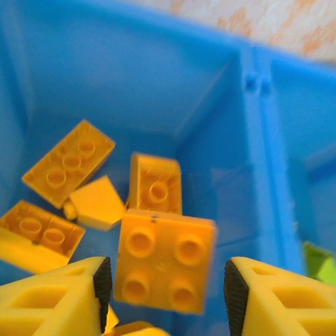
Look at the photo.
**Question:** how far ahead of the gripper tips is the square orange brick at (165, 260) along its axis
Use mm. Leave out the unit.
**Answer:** 13

